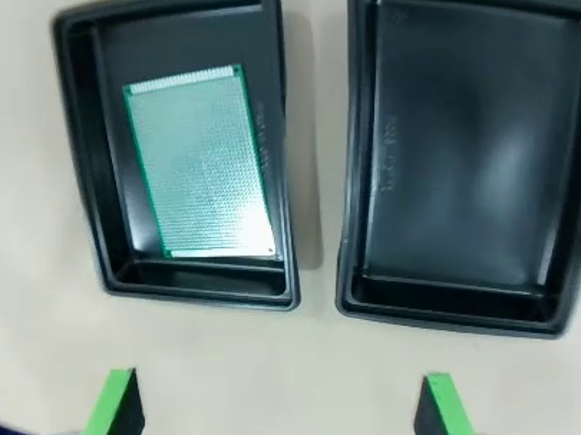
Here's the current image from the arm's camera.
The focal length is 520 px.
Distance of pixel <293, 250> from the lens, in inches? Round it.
Depth: 12 in.
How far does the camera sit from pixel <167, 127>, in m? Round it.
It's roughly 0.31 m from the lens.
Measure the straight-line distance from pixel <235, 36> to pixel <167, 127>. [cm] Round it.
Estimated: 7 cm.
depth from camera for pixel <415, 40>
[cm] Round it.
Looks like 26 cm.
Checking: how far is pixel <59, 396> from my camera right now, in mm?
I'd say 450 mm.
